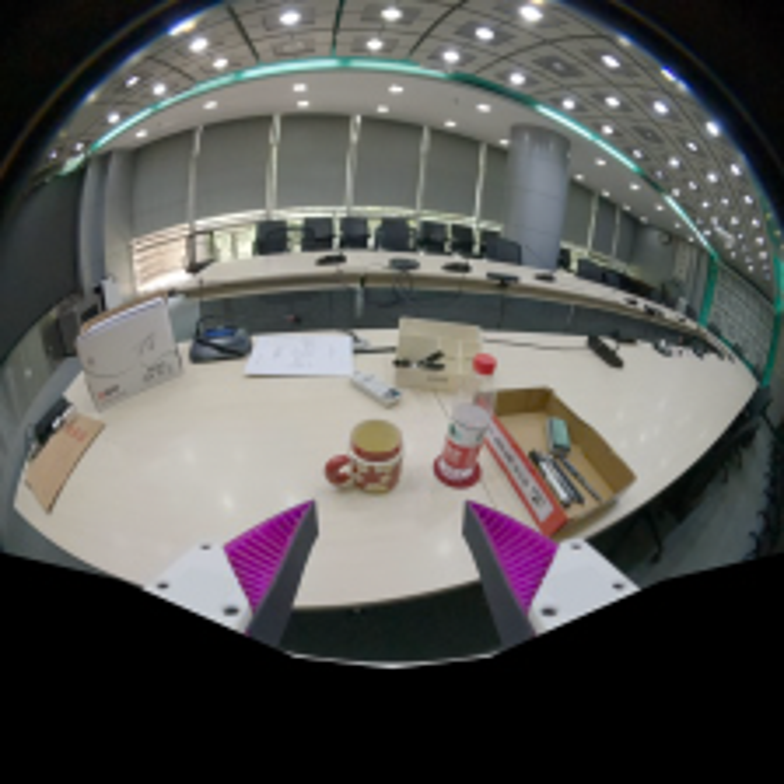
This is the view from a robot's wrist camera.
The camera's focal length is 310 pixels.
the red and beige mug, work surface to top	96 millimeters
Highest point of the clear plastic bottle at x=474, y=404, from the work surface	229 millimeters
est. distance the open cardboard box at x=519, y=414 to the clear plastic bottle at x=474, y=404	337 millimeters
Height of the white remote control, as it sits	26 millimeters
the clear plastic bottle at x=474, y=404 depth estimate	416 millimeters
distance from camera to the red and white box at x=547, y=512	418 millimeters
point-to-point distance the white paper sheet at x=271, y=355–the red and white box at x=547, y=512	778 millimeters
